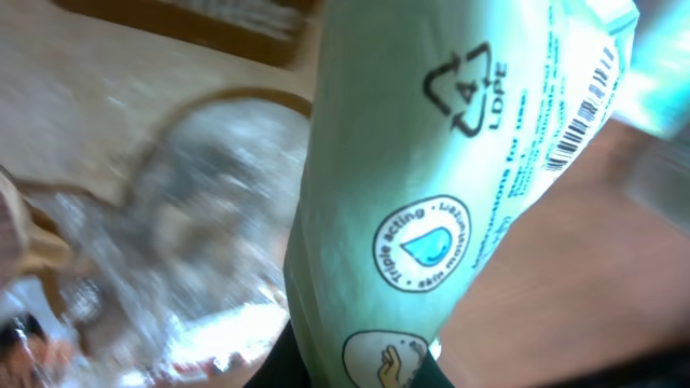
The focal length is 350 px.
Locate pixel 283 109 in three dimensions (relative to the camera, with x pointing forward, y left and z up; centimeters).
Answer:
(12.6, 2.3, 3.1)

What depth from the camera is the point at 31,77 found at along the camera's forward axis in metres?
0.109

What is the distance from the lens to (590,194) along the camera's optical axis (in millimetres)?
209

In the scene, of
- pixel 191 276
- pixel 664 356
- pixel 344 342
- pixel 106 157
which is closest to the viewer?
pixel 344 342

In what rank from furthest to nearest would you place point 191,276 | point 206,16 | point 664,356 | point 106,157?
point 664,356, point 191,276, point 106,157, point 206,16

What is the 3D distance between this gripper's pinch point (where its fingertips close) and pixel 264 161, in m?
0.072

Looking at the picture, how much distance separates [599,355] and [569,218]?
261mm

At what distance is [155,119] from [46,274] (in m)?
0.081

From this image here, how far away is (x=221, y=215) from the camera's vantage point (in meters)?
0.150

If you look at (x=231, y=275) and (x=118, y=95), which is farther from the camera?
(x=231, y=275)

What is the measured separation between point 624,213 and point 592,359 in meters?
0.240

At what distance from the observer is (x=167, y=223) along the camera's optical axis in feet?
0.485

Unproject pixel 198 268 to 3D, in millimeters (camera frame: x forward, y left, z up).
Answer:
(160, 67, -34)

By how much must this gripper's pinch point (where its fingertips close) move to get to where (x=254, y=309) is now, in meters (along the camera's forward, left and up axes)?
(0.088, 0.047, -0.026)

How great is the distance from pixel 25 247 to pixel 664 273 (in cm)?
42.8

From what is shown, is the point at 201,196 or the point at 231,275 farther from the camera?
the point at 231,275

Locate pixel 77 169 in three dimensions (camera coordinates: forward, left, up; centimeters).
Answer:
(12.9, 10.0, 0.9)

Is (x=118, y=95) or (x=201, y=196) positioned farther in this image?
(x=201, y=196)

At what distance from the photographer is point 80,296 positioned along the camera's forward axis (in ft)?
0.490

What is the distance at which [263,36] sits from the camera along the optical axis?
0.109 metres

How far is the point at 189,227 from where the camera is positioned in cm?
15.0

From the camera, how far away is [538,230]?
218 millimetres

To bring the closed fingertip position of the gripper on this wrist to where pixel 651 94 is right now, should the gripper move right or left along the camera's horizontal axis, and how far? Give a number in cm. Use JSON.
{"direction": "right", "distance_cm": 12.1}

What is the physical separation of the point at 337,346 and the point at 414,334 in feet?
0.045

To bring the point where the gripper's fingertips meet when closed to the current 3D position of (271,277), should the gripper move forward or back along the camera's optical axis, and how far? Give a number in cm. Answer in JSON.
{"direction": "forward", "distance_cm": 7.9}

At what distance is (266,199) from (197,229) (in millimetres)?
33

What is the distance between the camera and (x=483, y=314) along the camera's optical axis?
26.4 cm
